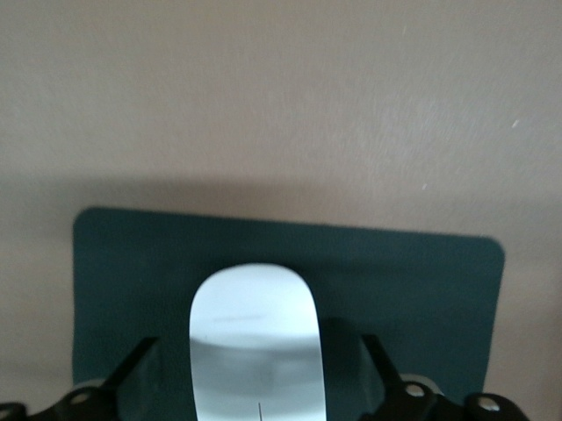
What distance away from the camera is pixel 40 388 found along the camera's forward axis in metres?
0.174

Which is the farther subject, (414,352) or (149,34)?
(414,352)

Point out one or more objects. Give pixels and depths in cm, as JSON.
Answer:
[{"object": "square black mat", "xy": [421, 289], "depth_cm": 16.8}, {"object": "white mouse", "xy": [255, 332], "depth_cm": 15.1}]

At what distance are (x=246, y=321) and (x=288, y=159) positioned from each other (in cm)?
7.6

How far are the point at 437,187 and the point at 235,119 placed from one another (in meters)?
0.100

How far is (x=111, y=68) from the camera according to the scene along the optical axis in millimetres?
153

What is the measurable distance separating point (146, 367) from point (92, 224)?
2.86 inches

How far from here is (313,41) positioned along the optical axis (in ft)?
0.499

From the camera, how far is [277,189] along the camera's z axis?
0.529 feet

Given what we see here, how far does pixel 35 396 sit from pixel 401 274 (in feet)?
0.646

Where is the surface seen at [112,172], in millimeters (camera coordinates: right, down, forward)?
(-80, -20, 159)

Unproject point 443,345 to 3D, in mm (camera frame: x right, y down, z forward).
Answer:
(81, 67, 172)

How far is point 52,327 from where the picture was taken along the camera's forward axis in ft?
0.556

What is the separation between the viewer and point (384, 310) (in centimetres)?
17.0

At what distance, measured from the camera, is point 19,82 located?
153 millimetres

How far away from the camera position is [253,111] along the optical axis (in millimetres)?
156

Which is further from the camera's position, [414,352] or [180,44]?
[414,352]
